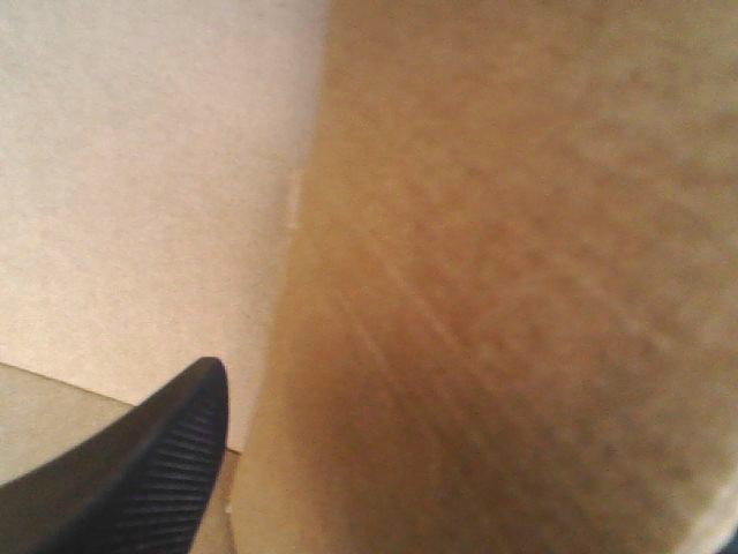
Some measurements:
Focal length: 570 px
What depth would a depth sensor at the camera report for point column 198, row 263? Reply in plain English.
189 mm from the camera.
Which is closer to the camera if you compare point column 188, row 538 and point column 54, row 246? Reply in plain English.
Point column 188, row 538.
How far off is point column 315, row 35 from point column 198, row 263? Reply in plain English.
I'd say 82 mm.
Estimate depth: point column 272, row 247. Reply in plain English.
Somewhere near 183 mm.
Please tell me the depth of point column 315, row 35 as seen from the camera. Reply in plain English.
167 mm from the camera.
